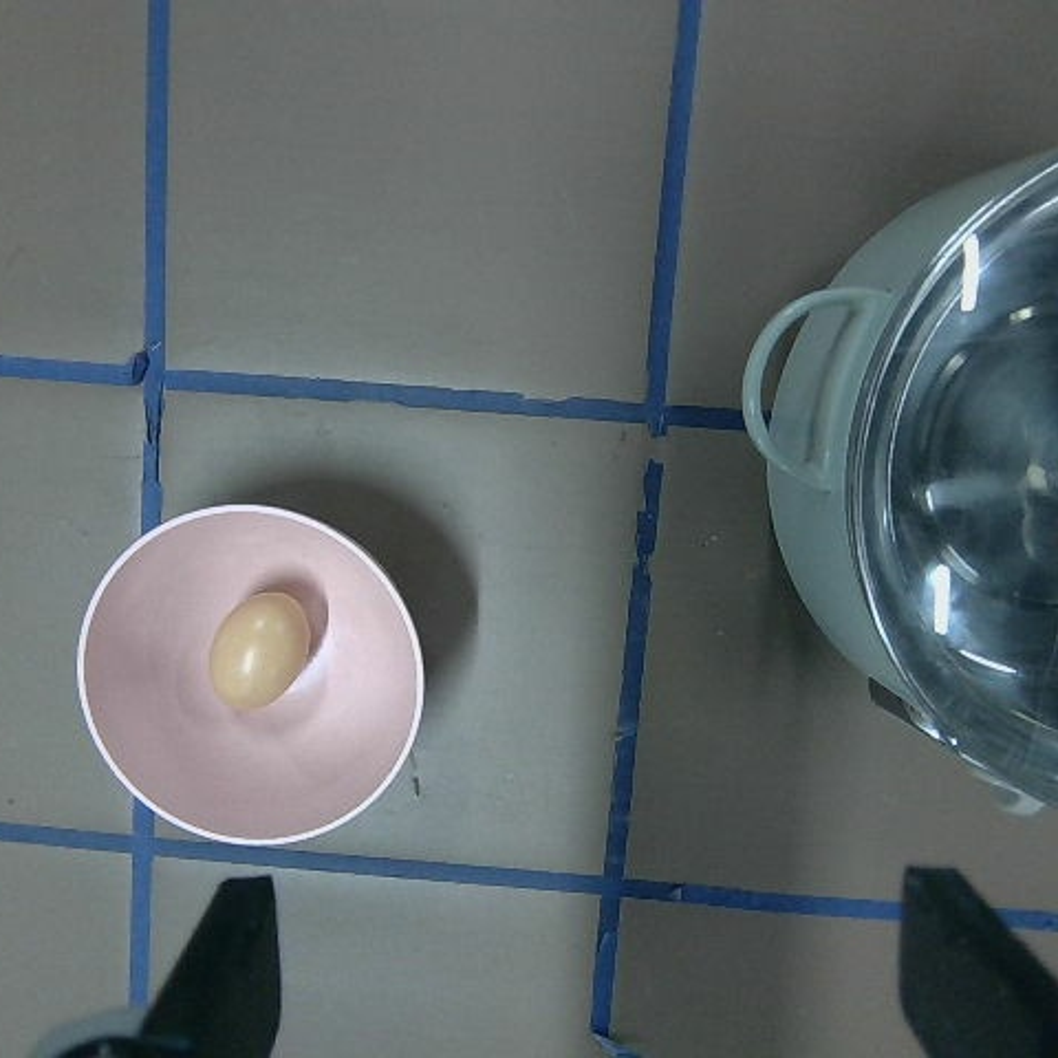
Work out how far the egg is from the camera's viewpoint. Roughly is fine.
Around 473 mm.
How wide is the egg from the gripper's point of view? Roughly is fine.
Around 44 mm.
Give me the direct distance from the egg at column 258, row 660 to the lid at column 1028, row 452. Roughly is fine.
Around 354 mm.
